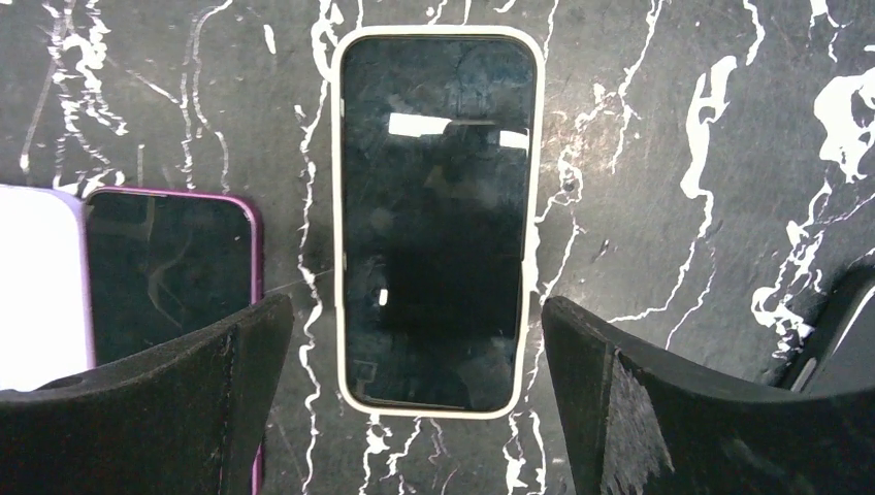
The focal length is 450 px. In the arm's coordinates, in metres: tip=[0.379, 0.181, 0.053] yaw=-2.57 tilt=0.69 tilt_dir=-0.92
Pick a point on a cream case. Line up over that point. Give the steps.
Cream case: pixel (435, 217)
Going straight down, the gripper lands at: (422, 284)
Offset right in the image ≈ 0.006 m
Offset up in the image ≈ 0.026 m
Image right, in the arm's axes = (cos(yaw), sin(yaw)) = (cos(-2.57), sin(-2.57)) = (-0.841, -0.541)
Image up, in the arm's axes = (-sin(yaw), cos(yaw)) = (0.541, -0.841)
Move = offset right × image right + offset up × image up = 0.006 × (-0.841, -0.541) + 0.026 × (0.541, -0.841) = (0.009, -0.025) m
Goal = tip + move = (0.379, 0.181) + (0.009, -0.025) = (0.388, 0.156) m
Distance to move = √(0.009² + (-0.025)²) = 0.027 m
Lined up already (within 0.02 m)? 0.027 ≥ 0.02, so no
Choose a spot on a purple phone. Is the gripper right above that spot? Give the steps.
Purple phone: pixel (170, 273)
Going straight down, the gripper lands at: (422, 284)
Offset right in the image ≈ -0.106 m
Offset up in the image ≈ 0.002 m
Image right, in the arm's axes = (cos(yaw), sin(yaw)) = (cos(-2.57), sin(-2.57)) = (-0.841, -0.541)
Image up, in the arm's axes = (-sin(yaw), cos(yaw)) = (0.541, -0.841)
Move = offset right × image right + offset up × image up = -0.106 × (-0.841, -0.541) + 0.002 × (0.541, -0.841) = (0.090, 0.056) m
Goal = tip + move = (0.379, 0.181) + (0.090, 0.056) = (0.469, 0.237) m
Distance to move = √(0.090² + 0.056²) = 0.106 m
Lined up (within 0.02 m)? 0.106 ≥ 0.02, so no
